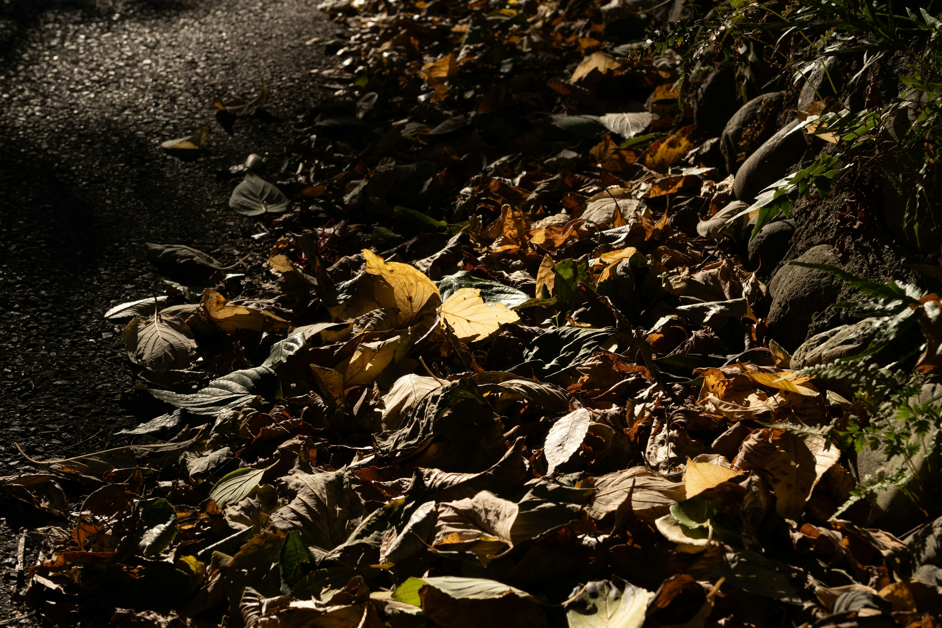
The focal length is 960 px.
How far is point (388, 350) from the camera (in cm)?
107.4
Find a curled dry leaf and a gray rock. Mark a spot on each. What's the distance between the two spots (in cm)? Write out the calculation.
Curled dry leaf: pixel (237, 314), depth ~ 119.7 cm
Gray rock: pixel (801, 296), depth ~ 99.9 cm
Gap across the image ~ 63.2 cm
Depth gap = 119.7 - 99.9 = 19.8 cm
Total distance = sqrt(gap across the image**2 + depth gap**2) = sqrt(63.2**2 + 19.8**2) = 66.2 cm
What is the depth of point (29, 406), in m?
1.127
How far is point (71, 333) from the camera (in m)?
1.257
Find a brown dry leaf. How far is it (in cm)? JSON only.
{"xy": [635, 490], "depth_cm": 83.9}
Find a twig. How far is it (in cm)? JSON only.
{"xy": [128, 446], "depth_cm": 104.7}
